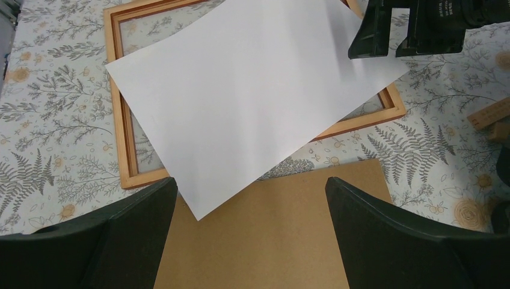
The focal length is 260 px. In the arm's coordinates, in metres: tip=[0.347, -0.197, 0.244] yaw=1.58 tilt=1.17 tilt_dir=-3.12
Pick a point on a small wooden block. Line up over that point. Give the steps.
Small wooden block: at (482, 118)
Spot straight below the gripper: (259, 207)
Gap right in the picture ≈ 0.330 m
Gap up in the picture ≈ 0.127 m
Picture right, in the arm's axes = (cos(yaw), sin(yaw)) = (cos(1.58), sin(1.58)) = (-0.009, 1.000)
Picture up, in the arm's axes = (-sin(yaw), cos(yaw)) = (-1.000, -0.009)
Move = gap right × picture right + gap up × picture up = 0.330 × (-0.009, 1.000) + 0.127 × (-1.000, -0.009) = (-0.130, 0.329) m
New position = tip + move = (0.347, -0.197) + (-0.130, 0.329) = (0.217, 0.132) m
Distance to move = √((-0.130)² + 0.329²) = 0.354 m
Lined up before moving (within 0.02 m)? 0.354 ≥ 0.02, so no
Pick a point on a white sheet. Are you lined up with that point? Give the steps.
White sheet: at (241, 87)
Spot straight below the gripper: (259, 207)
Gap right in the picture ≈ -0.029 m
Gap up in the picture ≈ 0.193 m
Picture right, in the arm's axes = (cos(yaw), sin(yaw)) = (cos(1.58), sin(1.58)) = (-0.009, 1.000)
Picture up, in the arm's axes = (-sin(yaw), cos(yaw)) = (-1.000, -0.009)
Move = gap right × picture right + gap up × picture up = -0.029 × (-0.009, 1.000) + 0.193 × (-1.000, -0.009) = (-0.193, -0.031) m
New position = tip + move = (0.347, -0.197) + (-0.193, -0.031) = (0.154, -0.228) m
Distance to move = √((-0.193)² + (-0.031)²) = 0.195 m
Lined up (within 0.02 m)? 0.195 ≥ 0.02, so no
